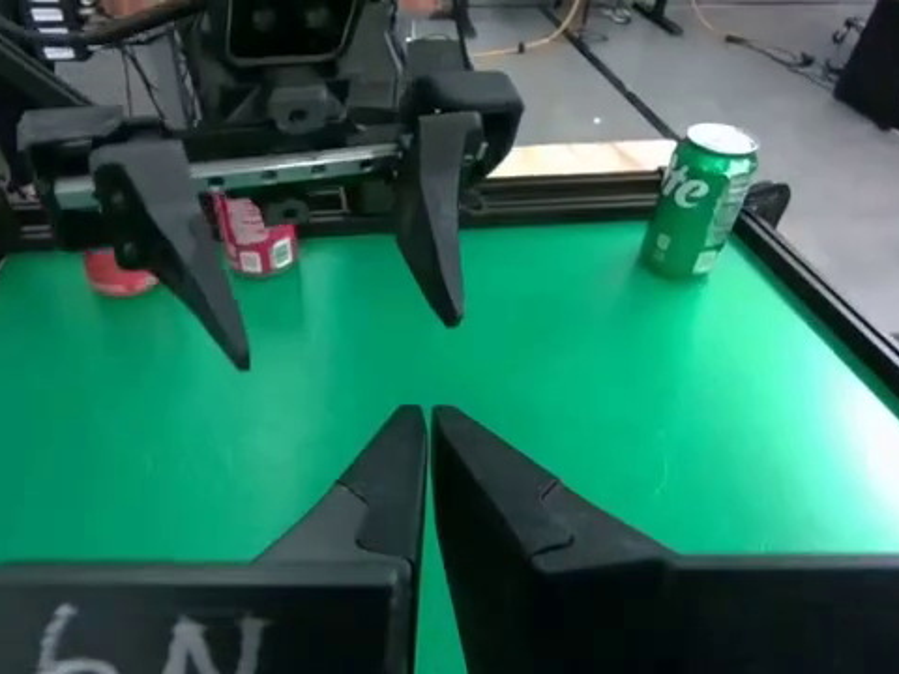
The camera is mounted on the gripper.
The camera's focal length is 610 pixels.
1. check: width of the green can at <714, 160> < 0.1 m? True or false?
True
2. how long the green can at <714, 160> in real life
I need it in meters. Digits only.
0.13
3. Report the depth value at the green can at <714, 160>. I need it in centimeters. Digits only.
48
